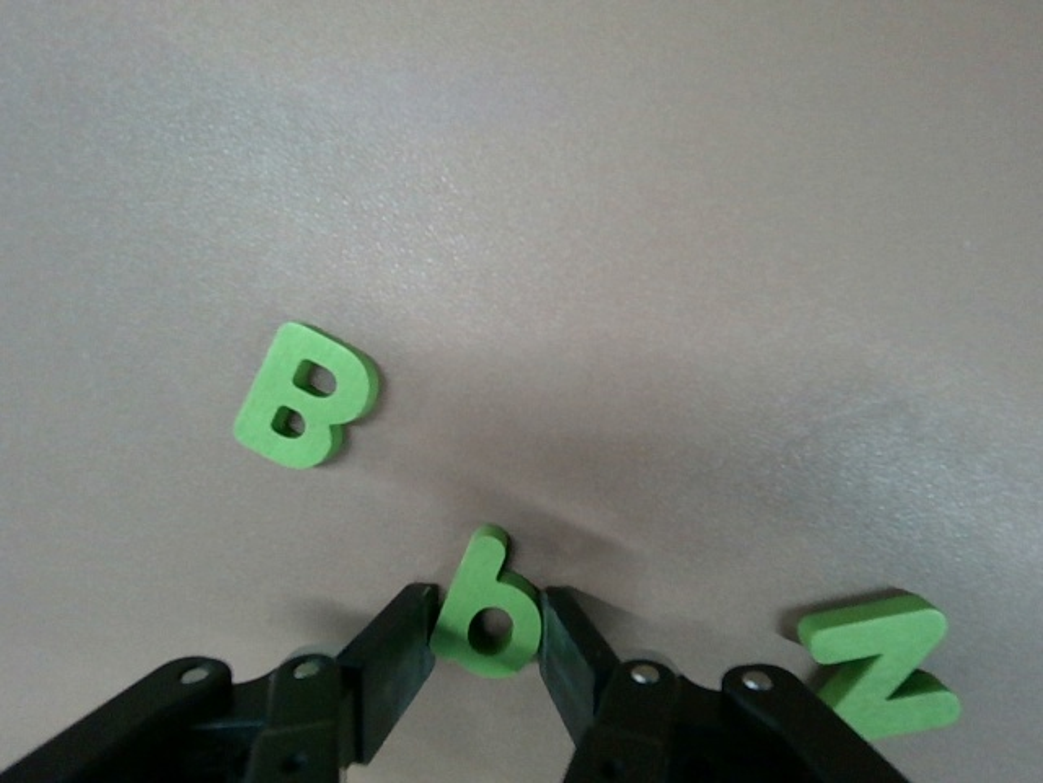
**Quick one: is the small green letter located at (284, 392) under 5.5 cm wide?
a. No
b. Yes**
b. Yes

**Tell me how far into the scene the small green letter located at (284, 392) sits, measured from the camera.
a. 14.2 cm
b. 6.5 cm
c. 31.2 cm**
a. 14.2 cm

